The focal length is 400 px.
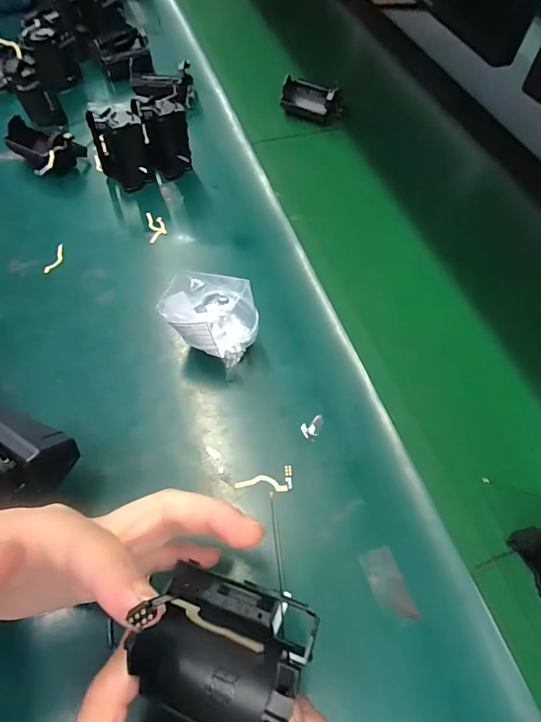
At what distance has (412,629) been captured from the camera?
25.2cm

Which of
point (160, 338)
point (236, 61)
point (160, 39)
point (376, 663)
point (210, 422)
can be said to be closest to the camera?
point (376, 663)

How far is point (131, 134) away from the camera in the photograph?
455 mm

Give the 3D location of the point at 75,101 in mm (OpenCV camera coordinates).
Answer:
(-270, -361, 561)

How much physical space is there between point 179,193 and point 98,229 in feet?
0.312

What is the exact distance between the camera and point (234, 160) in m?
0.457

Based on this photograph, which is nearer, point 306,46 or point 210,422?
point 210,422

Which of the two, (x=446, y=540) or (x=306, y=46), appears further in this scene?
(x=306, y=46)

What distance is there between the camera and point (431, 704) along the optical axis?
0.772ft

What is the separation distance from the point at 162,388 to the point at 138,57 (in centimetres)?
50.8

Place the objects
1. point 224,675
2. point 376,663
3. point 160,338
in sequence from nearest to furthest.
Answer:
1. point 224,675
2. point 376,663
3. point 160,338

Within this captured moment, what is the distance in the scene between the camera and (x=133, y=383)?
1.078 feet

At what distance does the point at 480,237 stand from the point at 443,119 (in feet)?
0.585

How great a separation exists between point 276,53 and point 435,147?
49.1 centimetres

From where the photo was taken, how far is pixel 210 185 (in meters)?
0.454

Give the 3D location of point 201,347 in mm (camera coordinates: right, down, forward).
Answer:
(-52, -10, 306)

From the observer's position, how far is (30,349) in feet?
1.123

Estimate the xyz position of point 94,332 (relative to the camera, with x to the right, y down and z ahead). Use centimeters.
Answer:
(-15.5, -2.5, 35.6)

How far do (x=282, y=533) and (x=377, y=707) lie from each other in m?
0.107

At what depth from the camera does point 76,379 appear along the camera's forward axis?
33.0 centimetres

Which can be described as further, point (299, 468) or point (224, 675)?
point (299, 468)

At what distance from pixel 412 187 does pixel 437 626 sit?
0.603 metres

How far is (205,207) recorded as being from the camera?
0.435 metres
